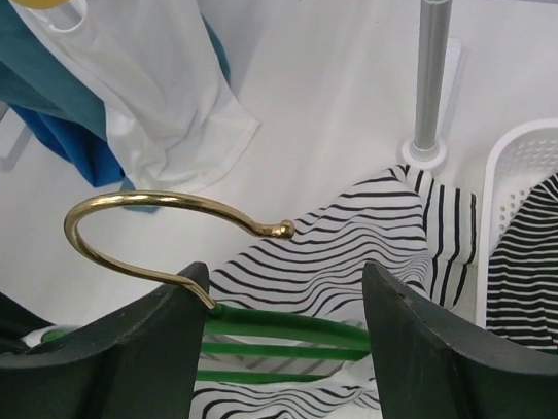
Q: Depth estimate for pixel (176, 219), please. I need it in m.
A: 0.565m.
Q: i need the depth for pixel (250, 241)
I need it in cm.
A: 52.9cm.
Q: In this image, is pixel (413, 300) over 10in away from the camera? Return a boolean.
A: False
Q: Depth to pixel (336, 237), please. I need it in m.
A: 0.495m.
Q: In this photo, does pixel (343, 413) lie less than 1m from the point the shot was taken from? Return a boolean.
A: True
